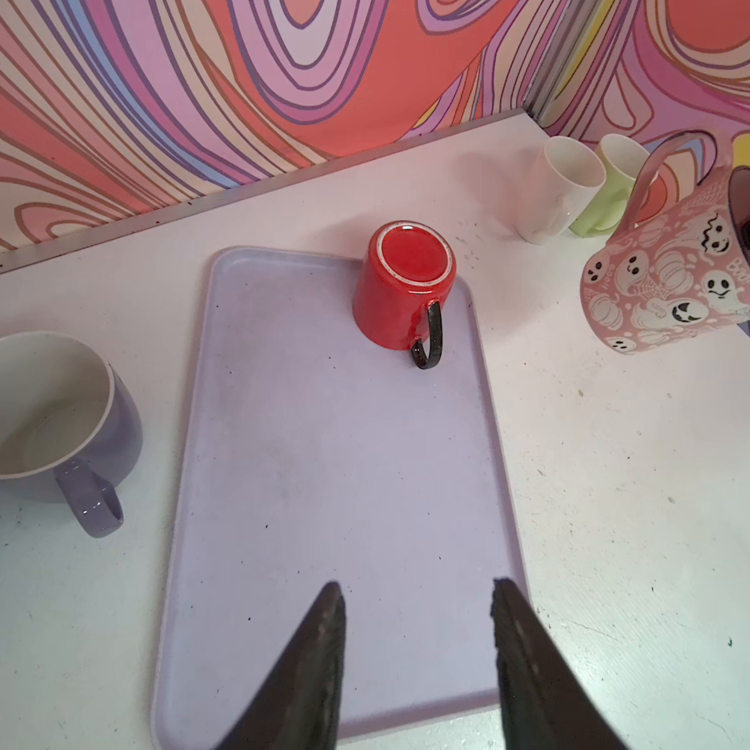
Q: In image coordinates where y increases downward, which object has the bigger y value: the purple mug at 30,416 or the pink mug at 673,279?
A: The purple mug
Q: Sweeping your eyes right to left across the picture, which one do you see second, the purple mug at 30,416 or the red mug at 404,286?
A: The purple mug
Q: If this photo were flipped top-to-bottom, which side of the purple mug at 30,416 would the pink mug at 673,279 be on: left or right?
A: Right
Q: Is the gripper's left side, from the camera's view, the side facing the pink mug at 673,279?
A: No
